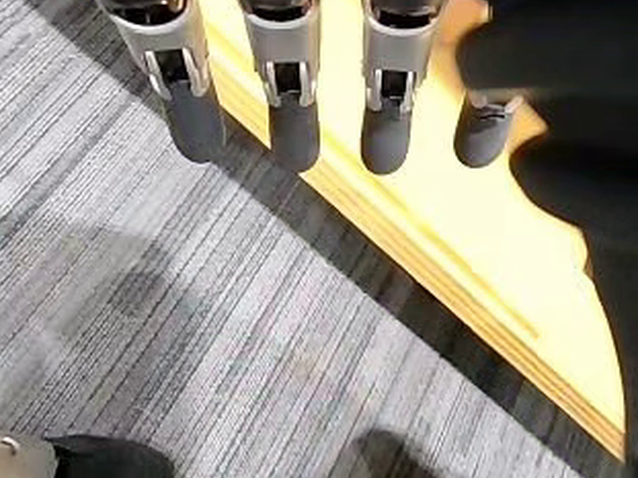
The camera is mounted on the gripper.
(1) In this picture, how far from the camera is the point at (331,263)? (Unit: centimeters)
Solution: approx. 71.2 cm
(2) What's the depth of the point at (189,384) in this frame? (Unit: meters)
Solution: approx. 0.614 m
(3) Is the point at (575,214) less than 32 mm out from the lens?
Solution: no
